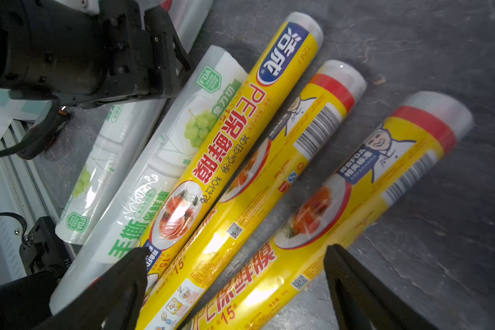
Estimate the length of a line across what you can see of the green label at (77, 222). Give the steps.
True size: about 2.3 cm
Edges: (67, 218), (86, 226)
Size in pixels = sqrt((86 - 67)^2 + (226 - 218)^2) = 21 px
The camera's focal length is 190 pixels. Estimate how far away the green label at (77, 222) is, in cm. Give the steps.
Depth = focal length * true size / size in pixels = 190 * 2.3 / 21 = 20.8 cm
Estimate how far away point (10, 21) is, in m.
0.099
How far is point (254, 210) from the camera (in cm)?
15.7
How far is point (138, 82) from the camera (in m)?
0.144
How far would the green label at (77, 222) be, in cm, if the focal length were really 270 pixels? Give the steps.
Depth = focal length * true size / size in pixels = 270 * 2.3 / 21 = 29.6 cm
